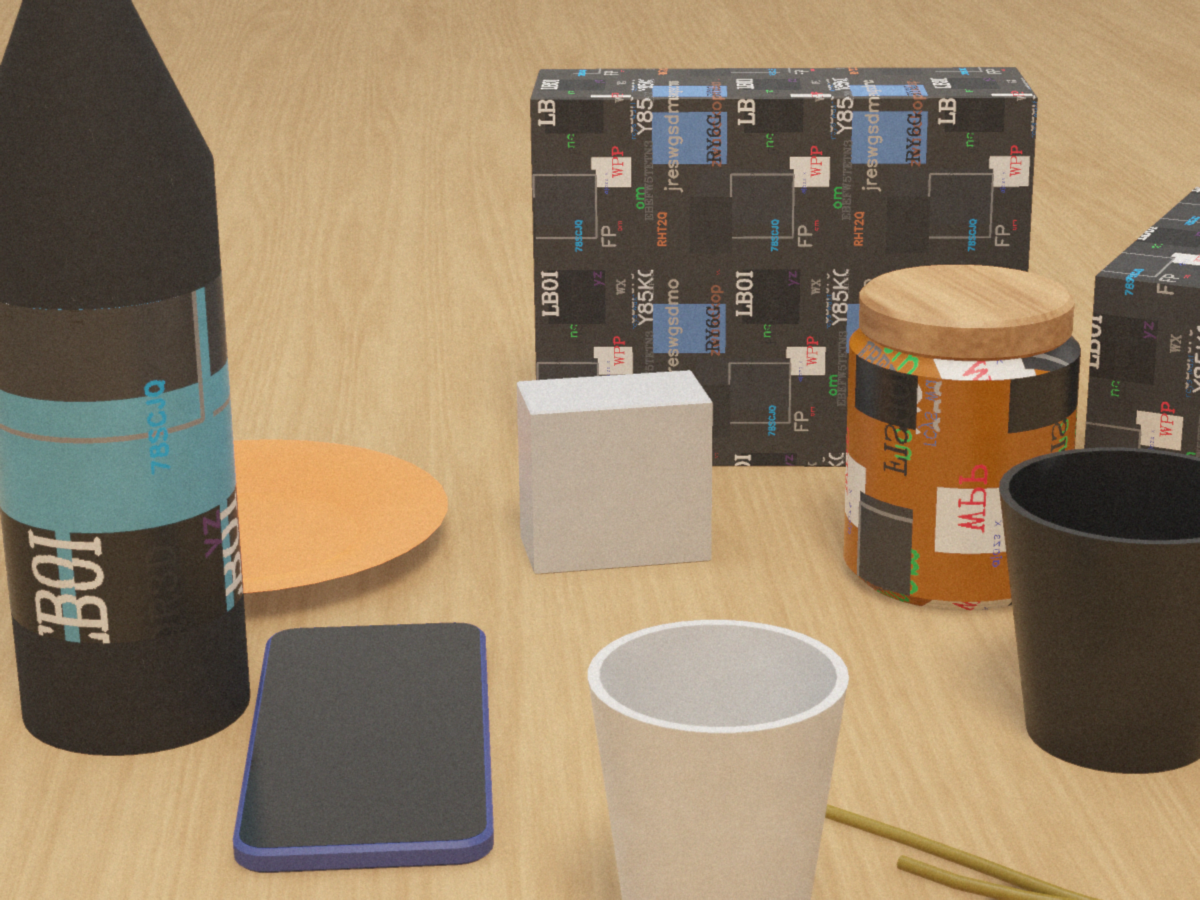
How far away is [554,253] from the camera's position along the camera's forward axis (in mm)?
969

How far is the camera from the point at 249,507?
0.949m

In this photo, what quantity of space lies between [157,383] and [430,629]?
0.510 feet

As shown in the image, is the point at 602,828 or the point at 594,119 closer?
the point at 602,828

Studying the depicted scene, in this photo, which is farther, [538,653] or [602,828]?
[538,653]

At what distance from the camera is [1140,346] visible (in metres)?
0.890

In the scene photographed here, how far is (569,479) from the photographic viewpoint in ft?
2.885

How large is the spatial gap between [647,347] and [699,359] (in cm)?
2.2

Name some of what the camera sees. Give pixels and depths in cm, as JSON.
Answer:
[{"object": "cup", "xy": [1107, 605], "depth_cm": 70.8}, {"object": "jar", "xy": [950, 424], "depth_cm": 82.6}]

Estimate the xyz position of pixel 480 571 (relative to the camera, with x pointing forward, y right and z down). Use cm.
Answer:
(89.5, -4.6, 4.7)

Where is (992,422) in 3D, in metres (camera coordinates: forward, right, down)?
(0.824, 0.138, -0.010)

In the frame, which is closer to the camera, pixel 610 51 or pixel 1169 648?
pixel 1169 648

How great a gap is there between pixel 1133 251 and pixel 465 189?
25.03 inches

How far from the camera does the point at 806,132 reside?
0.948 meters

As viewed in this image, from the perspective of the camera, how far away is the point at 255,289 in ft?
4.153

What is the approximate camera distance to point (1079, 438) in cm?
102.8

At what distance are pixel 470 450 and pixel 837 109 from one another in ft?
0.721

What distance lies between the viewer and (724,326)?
97.7cm
